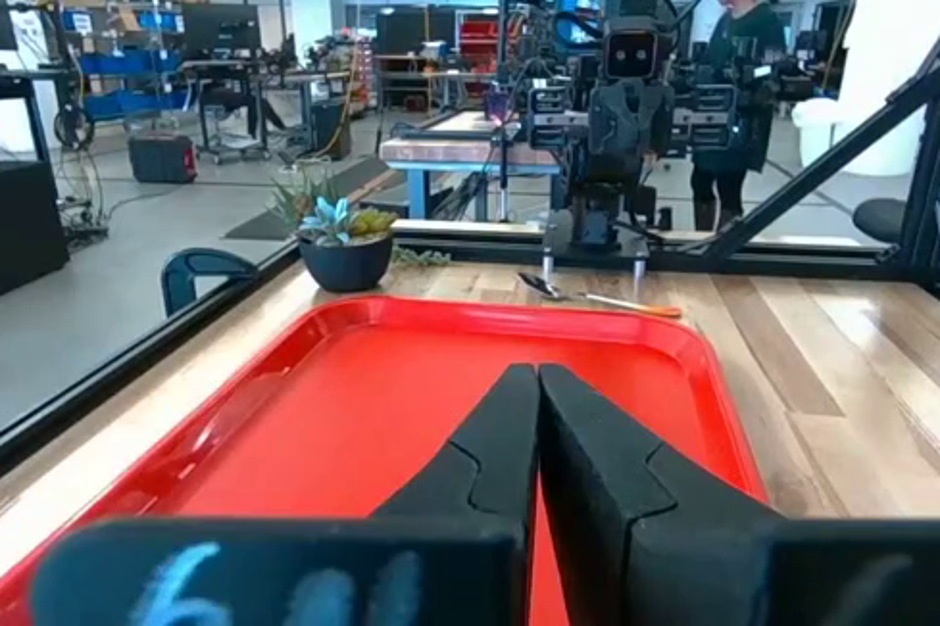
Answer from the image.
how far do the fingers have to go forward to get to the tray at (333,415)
29.1cm
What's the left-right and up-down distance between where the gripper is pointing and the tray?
left: 12.0cm and down: 18.4cm
